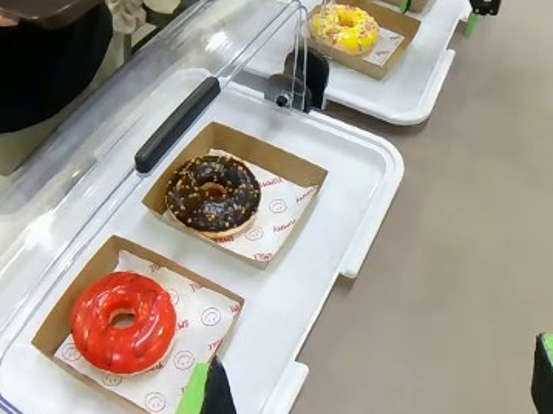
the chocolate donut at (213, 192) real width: 0.087 m
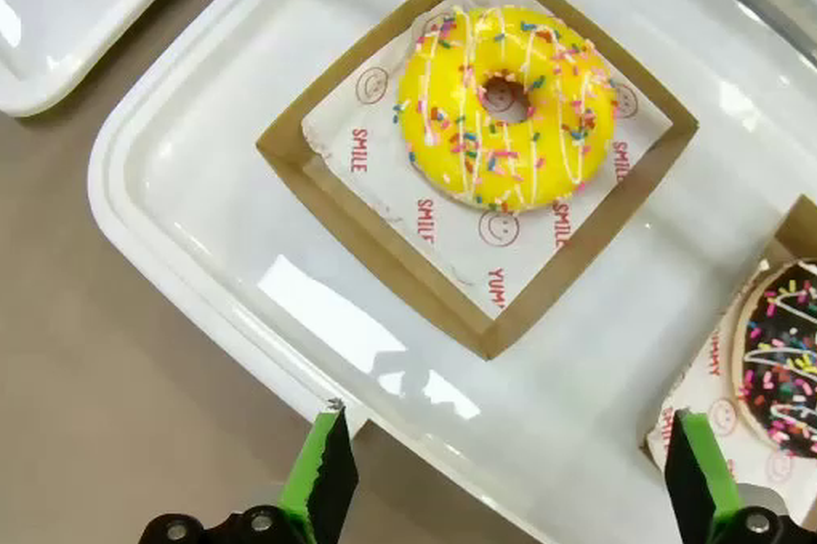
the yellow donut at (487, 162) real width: 0.091 m
